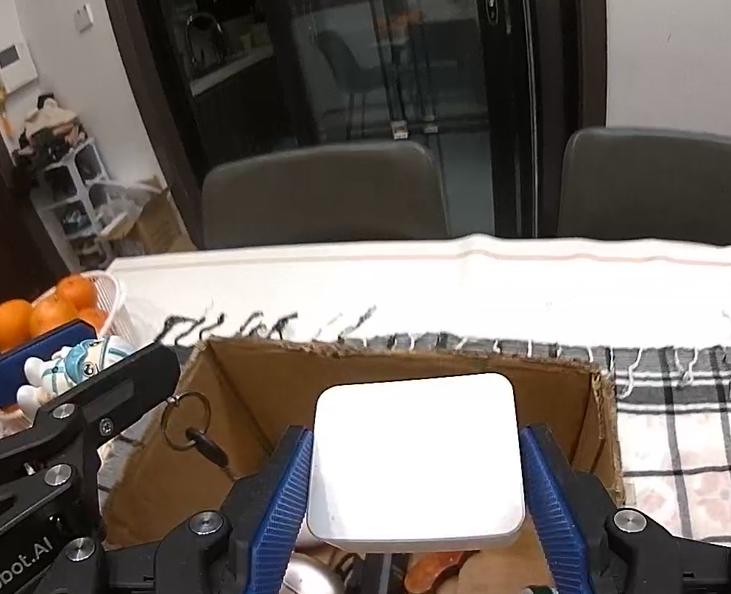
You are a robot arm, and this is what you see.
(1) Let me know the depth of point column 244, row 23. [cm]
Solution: 274.5 cm, roughly.
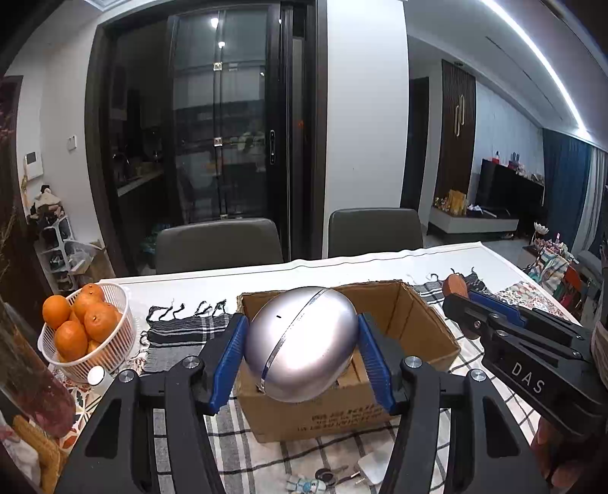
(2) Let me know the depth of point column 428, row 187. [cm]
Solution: 260.7 cm, roughly.
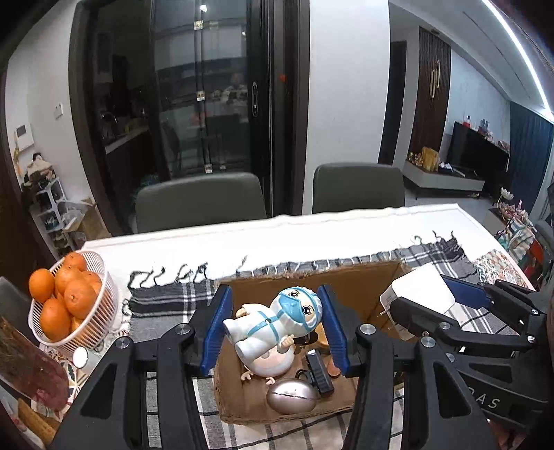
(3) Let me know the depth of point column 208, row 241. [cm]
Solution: 50.2 cm, roughly.
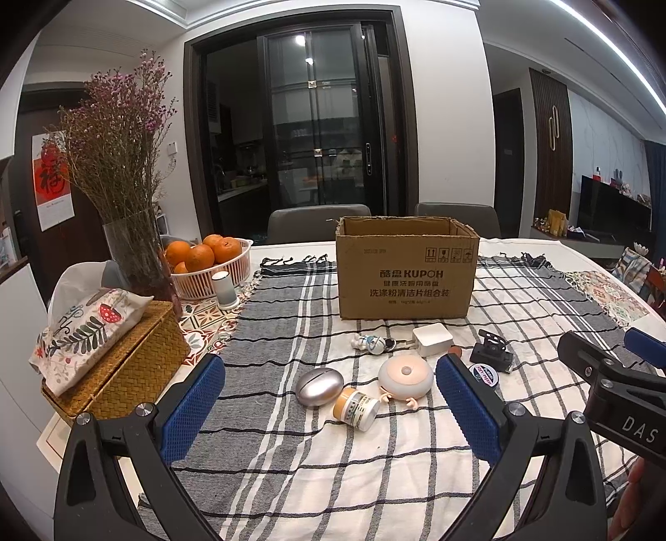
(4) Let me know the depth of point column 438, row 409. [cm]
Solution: 26.4 cm, roughly.
